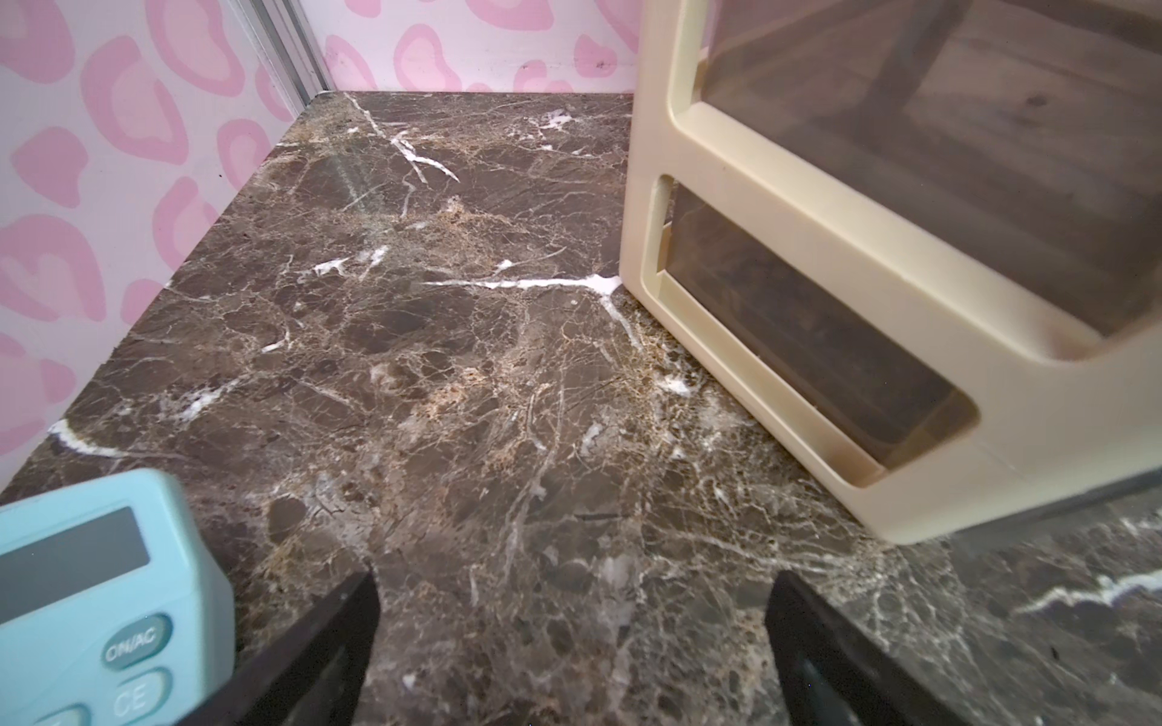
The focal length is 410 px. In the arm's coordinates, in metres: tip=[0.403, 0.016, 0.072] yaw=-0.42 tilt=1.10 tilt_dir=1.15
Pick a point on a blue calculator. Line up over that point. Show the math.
Blue calculator: at (115, 588)
Where the gripper would land: (567, 620)
Offset right in the picture ≈ -0.141 m
Offset up in the picture ≈ 0.006 m
Picture right, in the arm's axes = (cos(yaw), sin(yaw)) = (cos(-0.42), sin(-0.42)) = (0.913, -0.408)
Picture up, in the arm's axes = (-sin(yaw), cos(yaw)) = (0.408, 0.913)
Move = offset right × picture right + offset up × picture up = -0.141 × (0.913, -0.408) + 0.006 × (0.408, 0.913) = (-0.126, 0.063) m
New position = tip + move = (0.403, 0.016) + (-0.126, 0.063) = (0.277, 0.079) m
Distance to move = √((-0.126)² + 0.063²) = 0.141 m
Lined up before the move (within 0.02 m)? 0.141 ≥ 0.02, so no
